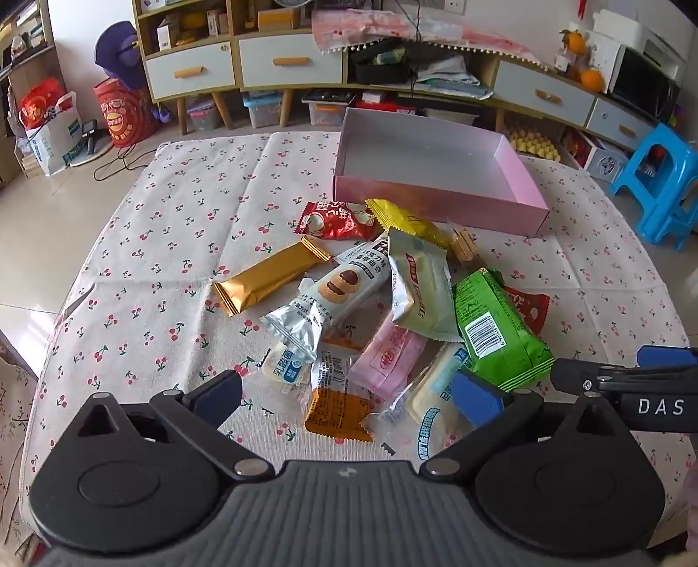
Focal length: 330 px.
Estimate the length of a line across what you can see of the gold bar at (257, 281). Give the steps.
Actual size ~ 10.5 cm
Endpoints: (221, 300), (322, 249)
Size in the image = sqrt((322 - 221)**2 + (300 - 249)**2) = 113 px
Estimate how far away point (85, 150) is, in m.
1.103
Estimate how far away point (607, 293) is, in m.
0.302
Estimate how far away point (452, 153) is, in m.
0.449
